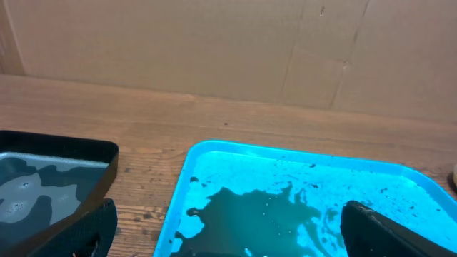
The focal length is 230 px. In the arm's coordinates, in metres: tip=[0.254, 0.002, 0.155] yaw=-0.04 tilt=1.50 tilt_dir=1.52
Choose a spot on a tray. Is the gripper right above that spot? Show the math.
Tray: at (260, 196)
Where the gripper would land: below the image
Error right in the image ≈ 0.066 m
Error up in the image ≈ 0.167 m
Image right, in the arm's axes = (cos(yaw), sin(yaw)) = (cos(-0.04), sin(-0.04)) = (0.999, -0.040)
Image up, in the arm's axes = (-sin(yaw), cos(yaw)) = (0.040, 0.999)
Move = error right · image right + error up · image up = 0.066 · (0.999, -0.040) + 0.167 · (0.040, 0.999) = (0.073, 0.164) m
New position = tip + move = (0.254, 0.002) + (0.073, 0.164) = (0.327, 0.166) m
Length of the move = √(0.073² + 0.164²) = 0.180 m
Lined up (within 0.02 m)? 0.180 ≥ 0.02, so no
